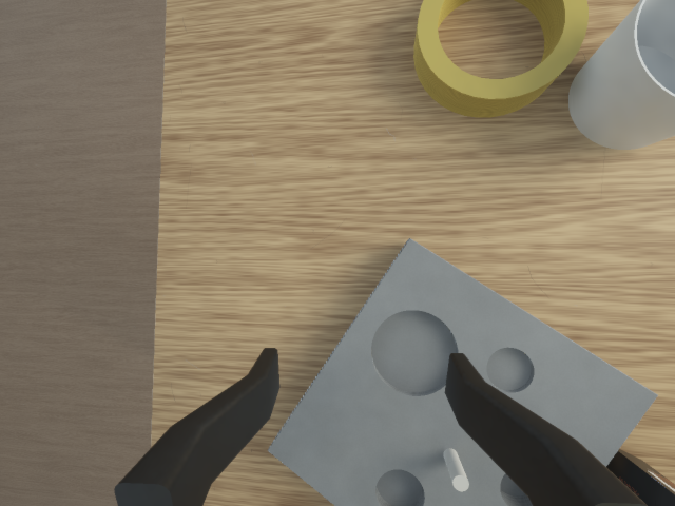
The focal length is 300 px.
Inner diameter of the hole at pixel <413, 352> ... 2.1 inches
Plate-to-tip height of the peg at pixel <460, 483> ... 0.9 inches
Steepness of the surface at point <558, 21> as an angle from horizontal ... 90 deg
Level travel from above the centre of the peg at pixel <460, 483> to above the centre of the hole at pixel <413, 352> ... 2.5 inches
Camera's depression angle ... 81 deg
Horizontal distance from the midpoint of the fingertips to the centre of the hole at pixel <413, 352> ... 1.2 inches
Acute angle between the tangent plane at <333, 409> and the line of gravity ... 90 deg
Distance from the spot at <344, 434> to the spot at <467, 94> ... 9.1 inches
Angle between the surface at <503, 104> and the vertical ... 0 deg
